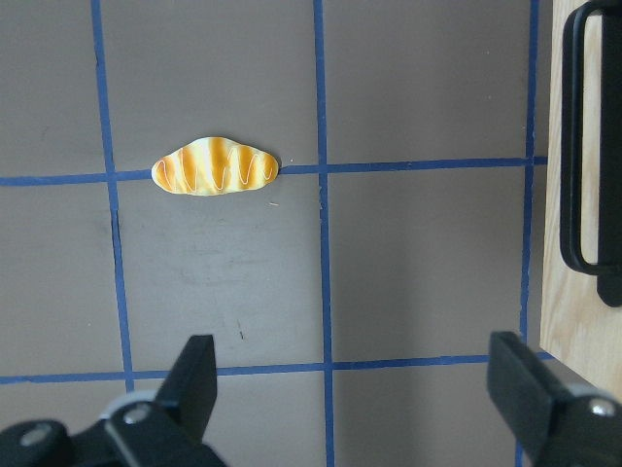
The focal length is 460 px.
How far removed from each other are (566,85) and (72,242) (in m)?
0.510

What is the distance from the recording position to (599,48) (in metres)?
0.316

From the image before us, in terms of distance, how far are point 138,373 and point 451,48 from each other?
524 mm

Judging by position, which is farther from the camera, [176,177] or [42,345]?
[42,345]

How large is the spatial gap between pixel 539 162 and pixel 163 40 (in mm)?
445

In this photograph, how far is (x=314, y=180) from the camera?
52.0cm

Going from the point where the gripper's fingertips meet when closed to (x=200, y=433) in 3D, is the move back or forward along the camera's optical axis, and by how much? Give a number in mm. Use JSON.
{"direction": "back", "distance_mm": 32}

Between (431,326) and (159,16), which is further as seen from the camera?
(431,326)

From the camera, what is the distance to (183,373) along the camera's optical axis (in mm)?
117

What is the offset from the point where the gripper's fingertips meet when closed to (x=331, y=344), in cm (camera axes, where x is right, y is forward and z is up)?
(0.4, 39.1, -9.8)

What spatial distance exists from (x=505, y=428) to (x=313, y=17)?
546 millimetres

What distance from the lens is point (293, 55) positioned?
19.70 inches

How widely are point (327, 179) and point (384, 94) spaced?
4.49 inches

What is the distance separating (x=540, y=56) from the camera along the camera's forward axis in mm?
509

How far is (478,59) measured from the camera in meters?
0.507

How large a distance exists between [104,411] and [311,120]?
1.405 feet

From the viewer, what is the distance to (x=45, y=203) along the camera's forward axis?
0.514 m

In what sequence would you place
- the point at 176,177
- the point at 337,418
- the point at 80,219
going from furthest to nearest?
the point at 337,418 > the point at 80,219 > the point at 176,177

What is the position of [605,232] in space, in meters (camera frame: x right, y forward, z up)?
(0.202, 0.318, 0.000)

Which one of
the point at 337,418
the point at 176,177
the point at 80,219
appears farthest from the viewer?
the point at 337,418

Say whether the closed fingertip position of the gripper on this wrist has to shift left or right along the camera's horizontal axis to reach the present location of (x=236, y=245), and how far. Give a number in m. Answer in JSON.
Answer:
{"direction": "left", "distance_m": 0.107}

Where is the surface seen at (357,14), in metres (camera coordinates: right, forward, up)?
(0.042, 0.497, 0.238)

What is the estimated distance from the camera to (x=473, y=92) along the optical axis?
51.2 centimetres

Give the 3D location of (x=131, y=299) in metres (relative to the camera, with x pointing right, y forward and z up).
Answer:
(-0.220, 0.533, -0.079)

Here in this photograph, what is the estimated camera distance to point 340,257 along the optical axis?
0.535 m

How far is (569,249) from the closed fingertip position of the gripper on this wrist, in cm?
20.2

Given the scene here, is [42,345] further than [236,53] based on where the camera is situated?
Yes
